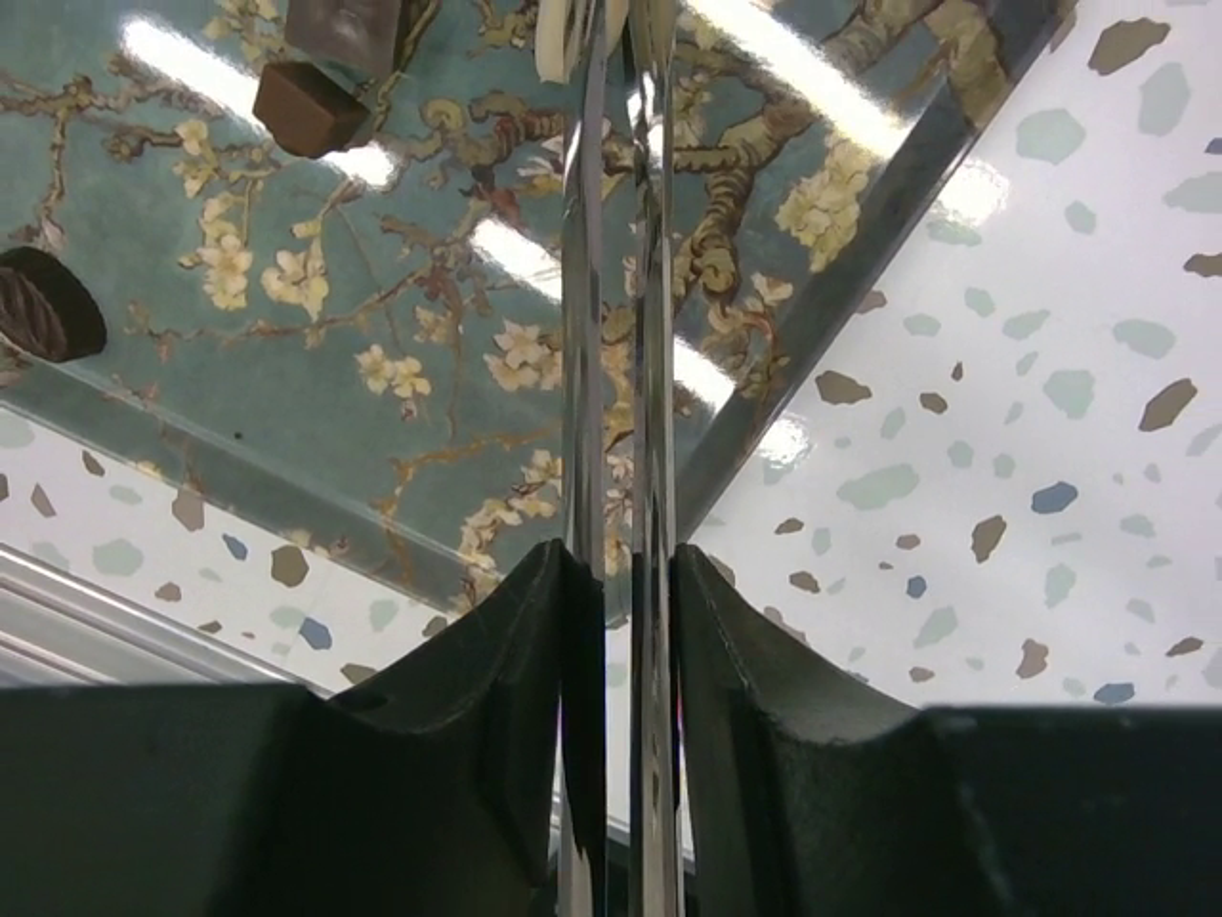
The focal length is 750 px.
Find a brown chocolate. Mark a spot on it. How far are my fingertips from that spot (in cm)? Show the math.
Where the fingertips would meet: at (618, 560), depth ~ 14.9 cm
Brown chocolate: at (52, 323), depth ~ 22.5 cm
Forward = object depth - fingertip depth = 22.5 - 14.9 = 7.6 cm
Right of the fingertips ~ -17.2 cm
Down from the fingertips ~ -6.2 cm
Total distance = sqrt(forward**2 + right**2 + down**2) = sqrt(7.6**2 + (-17.2)**2 + (-6.2)**2) = 19.8 cm
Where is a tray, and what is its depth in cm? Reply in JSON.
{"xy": [329, 362], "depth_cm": 24.2}
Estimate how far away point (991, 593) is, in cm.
28.2
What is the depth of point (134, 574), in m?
0.287
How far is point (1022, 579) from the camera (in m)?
0.279
